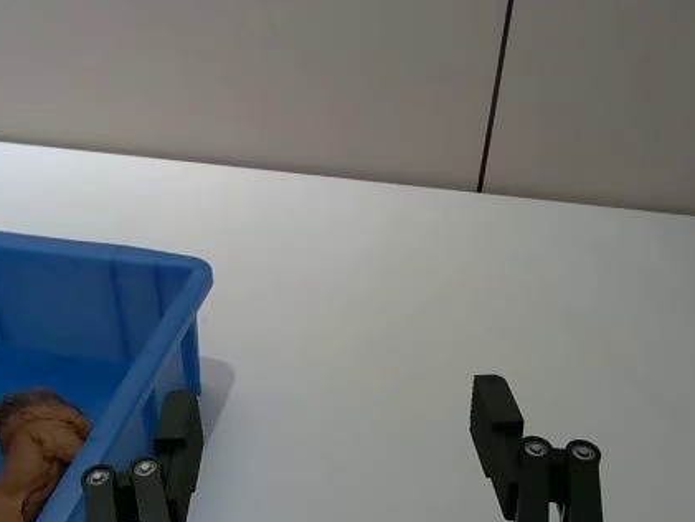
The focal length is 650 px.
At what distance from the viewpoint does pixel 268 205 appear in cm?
52.1

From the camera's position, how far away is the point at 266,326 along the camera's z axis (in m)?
0.40

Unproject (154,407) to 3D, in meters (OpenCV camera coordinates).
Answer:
(-0.083, 0.062, 0.277)

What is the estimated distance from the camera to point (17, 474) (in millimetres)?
257

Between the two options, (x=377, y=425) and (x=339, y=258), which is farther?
(x=339, y=258)

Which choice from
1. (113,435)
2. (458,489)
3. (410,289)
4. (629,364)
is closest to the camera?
(113,435)

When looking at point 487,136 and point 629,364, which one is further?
point 487,136

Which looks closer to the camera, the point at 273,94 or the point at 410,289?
the point at 410,289

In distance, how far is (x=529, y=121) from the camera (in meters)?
0.53

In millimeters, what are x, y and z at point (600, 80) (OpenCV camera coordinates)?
(193, -139, 500)

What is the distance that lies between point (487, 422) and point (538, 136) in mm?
414

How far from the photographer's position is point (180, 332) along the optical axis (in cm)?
28.2

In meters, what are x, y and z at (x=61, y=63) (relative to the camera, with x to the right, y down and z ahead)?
(-0.255, -0.176, 0.560)

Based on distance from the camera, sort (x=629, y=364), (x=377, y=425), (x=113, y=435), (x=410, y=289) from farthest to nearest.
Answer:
1. (x=410, y=289)
2. (x=629, y=364)
3. (x=377, y=425)
4. (x=113, y=435)

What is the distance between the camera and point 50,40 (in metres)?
0.55

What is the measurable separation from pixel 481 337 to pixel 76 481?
0.847 ft

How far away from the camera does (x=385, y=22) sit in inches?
19.75

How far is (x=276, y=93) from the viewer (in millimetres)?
546

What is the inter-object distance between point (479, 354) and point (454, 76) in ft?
0.78

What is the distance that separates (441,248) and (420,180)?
107 mm

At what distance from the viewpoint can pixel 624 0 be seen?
1.533 feet

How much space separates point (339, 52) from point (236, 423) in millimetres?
317

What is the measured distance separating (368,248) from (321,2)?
198mm
